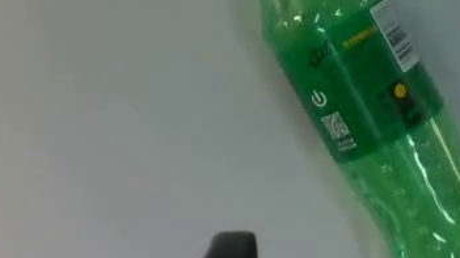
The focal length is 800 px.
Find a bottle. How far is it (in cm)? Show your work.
Location: (341, 43)
Edges: (313, 121), (419, 61)
Apparent size = √((419 - 313)² + (121 - 61)²) = 122 px
Physical size ≈ 5.7 cm
Depth = focal length · physical size / apparent size = 800 · 5.7 / 122 = 37.4 cm
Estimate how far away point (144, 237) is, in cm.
39.0
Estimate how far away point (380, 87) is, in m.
0.363
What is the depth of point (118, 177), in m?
0.389
